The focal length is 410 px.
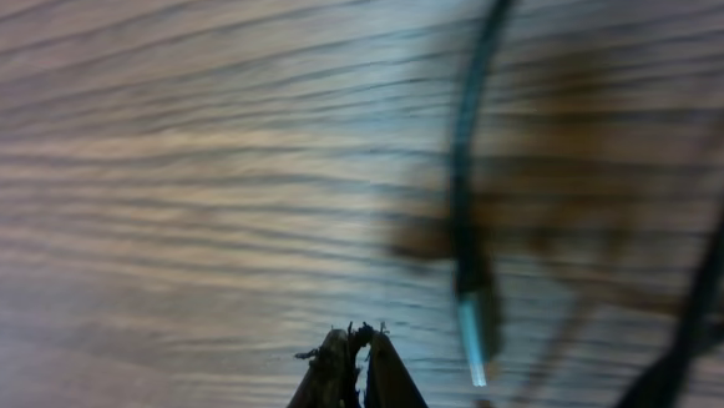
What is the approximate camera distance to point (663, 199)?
9.2 cm

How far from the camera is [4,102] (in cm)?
13.6

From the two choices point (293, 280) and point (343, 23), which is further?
point (293, 280)

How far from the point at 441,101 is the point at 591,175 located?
0.039 metres

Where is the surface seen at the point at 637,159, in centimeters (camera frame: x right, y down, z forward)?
(6.3, -1.0, 9.1)

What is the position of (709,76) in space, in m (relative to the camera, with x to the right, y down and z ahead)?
(0.072, -0.026, 0.082)

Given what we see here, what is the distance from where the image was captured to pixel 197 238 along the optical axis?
0.133m

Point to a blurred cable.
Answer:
[462,169]

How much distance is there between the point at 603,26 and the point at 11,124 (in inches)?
7.06

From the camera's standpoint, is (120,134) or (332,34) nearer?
(332,34)

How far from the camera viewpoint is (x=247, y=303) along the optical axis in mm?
136

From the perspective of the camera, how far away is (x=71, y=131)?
0.132 m

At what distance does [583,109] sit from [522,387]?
0.081 meters

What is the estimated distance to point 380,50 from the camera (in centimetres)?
9.8

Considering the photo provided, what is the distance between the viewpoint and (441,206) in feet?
0.351

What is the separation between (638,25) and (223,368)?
0.161 m

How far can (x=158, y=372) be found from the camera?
0.160 metres

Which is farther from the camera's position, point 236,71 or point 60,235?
point 60,235
